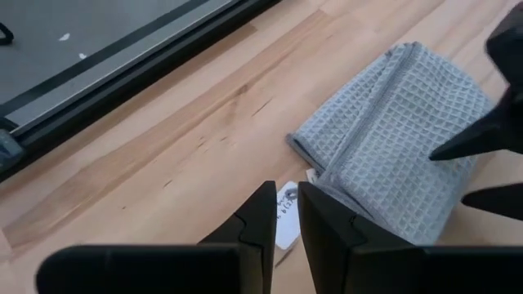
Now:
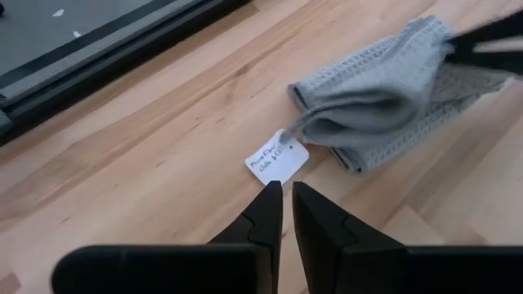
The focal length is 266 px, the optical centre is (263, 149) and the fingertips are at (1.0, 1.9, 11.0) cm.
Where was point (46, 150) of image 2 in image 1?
[57, 176]
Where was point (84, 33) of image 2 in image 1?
[89, 54]
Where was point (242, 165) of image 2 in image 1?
[245, 183]
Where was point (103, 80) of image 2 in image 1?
[115, 101]
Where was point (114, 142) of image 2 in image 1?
[122, 164]
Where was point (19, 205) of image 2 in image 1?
[32, 230]
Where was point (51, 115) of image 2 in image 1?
[62, 141]
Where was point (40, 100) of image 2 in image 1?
[53, 126]
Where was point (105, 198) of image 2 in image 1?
[114, 221]
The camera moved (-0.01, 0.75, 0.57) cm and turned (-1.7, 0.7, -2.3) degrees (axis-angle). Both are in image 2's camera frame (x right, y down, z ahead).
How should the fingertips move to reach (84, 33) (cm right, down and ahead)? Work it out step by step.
Match in image 1: (89, 54)
Lens distortion: small
Corrected for the turn = (89, 54) rotated by (1.7, -0.7, 2.3) degrees = (86, 37)
Parallax in y = 37 - 33 = 4 px, too small to triangulate
Depth by eye ≈ 24.5 cm
Right of the camera ≈ -16.8 cm
Down from the camera ≈ -10.9 cm
Offset = (right, down, depth) - fingertips = (-16.8, -10.9, 24.5) - (1.0, 1.9, 11.0) = (-17.8, -12.8, 13.5) cm
Between the fingers? no
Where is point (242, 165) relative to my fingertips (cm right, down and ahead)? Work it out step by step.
Match in image 1: (245, 183)
Lens distortion: small
Corrected for the turn = (245, 183) rotated by (1.7, -0.7, 2.3) degrees = (241, 174)
Parallax in y = 174 - 165 = 9 px, too small to triangulate
Depth by eye ≈ 21.9 cm
Right of the camera = (x - centre x) * depth / focal length = (242 - 263) * 21.9 / 266 = -1.7 cm
Down from the camera = (y - centre y) * depth / focal length = (165 - 149) * 21.9 / 266 = 1.3 cm
Offset = (right, down, depth) - fingertips = (-1.7, 1.3, 21.9) - (1.0, 1.9, 11.0) = (-2.7, -0.6, 10.9) cm
Between the fingers? no
